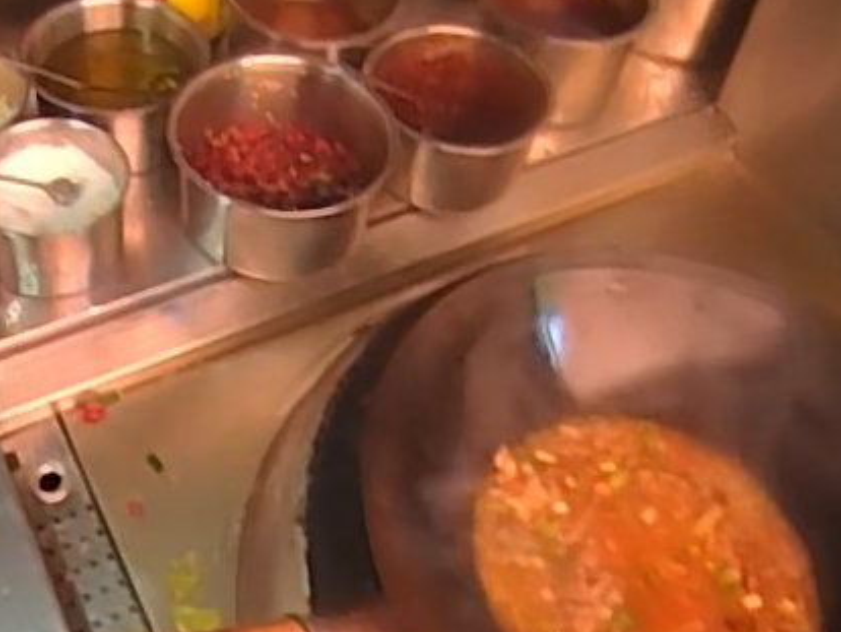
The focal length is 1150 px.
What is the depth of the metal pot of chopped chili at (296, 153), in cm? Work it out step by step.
Opposite edges: (166, 141), (397, 141)
Actual span ≈ 18.2 cm
Apparent span = 397 − 166 = 231 px
Distance = focal length × actual span ÷ apparent span = 1150 × 18.2 ÷ 231 = 90.6 cm
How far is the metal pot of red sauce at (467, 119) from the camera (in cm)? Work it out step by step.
Opposite edges: (455, 23), (455, 215)
Actual span ≈ 16.2 cm
Apparent span = 215 − 23 = 192 px
Distance = focal length × actual span ÷ apparent span = 1150 × 16.2 ÷ 192 = 97.0 cm
